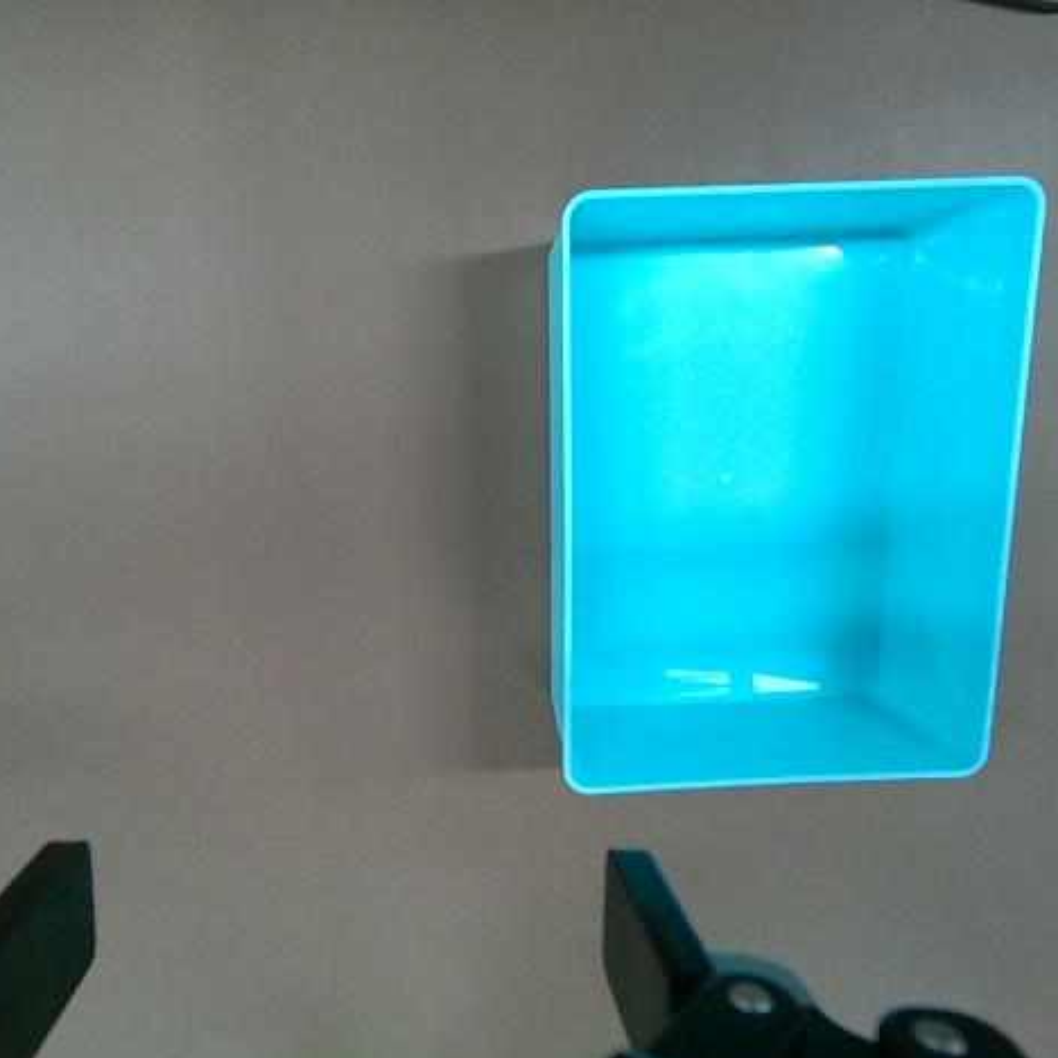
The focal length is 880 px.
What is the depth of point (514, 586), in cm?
56.6
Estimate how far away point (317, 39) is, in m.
0.500
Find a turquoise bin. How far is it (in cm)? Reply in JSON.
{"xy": [787, 362], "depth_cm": 53.8}
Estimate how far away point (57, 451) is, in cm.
54.5
